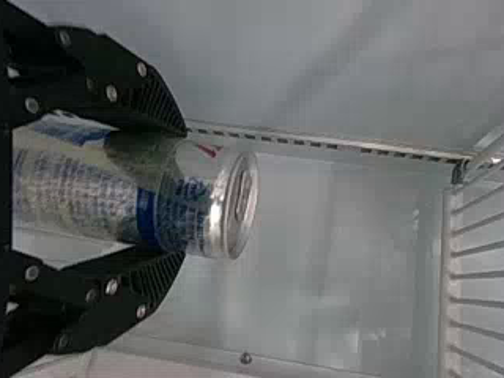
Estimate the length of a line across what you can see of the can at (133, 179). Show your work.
True span ≈ 4.8 cm
Edge pixels: (123, 242), (141, 135)
Apparent span = sqrt((141 - 123)^2 + (242 - 135)^2) = 109 px
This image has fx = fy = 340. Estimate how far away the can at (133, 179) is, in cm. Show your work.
Distance = focal length * true span / apparent span = 340 * 4.8 / 109 = 15.0 cm
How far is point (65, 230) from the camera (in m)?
0.153
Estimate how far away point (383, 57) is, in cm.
17.6
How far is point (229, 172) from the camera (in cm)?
14.3
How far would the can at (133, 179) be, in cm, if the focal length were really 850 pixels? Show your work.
Distance = focal length * true span / apparent span = 850 * 4.8 / 109 = 37.4 cm
